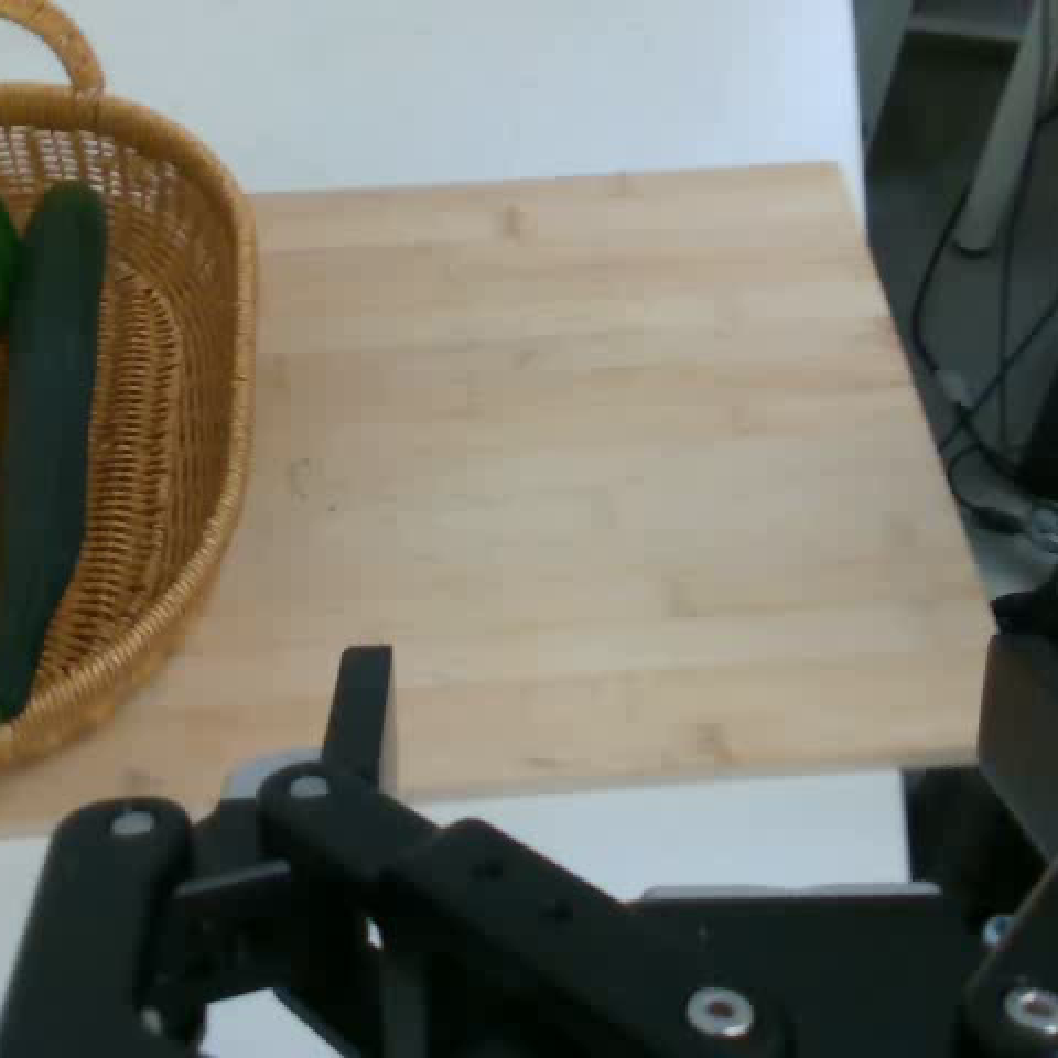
From the camera's view, compared with the board at [596, 457], is the cucumber right or left? Answer: left
Which way across the photo must the board at [596, 457] be dragged so that it reaches the basket at [170, 428]? Answer right or left. Answer: left
Is the cucumber small enough across to fit between gripper fingers set to 0.55 inches? Answer: No.
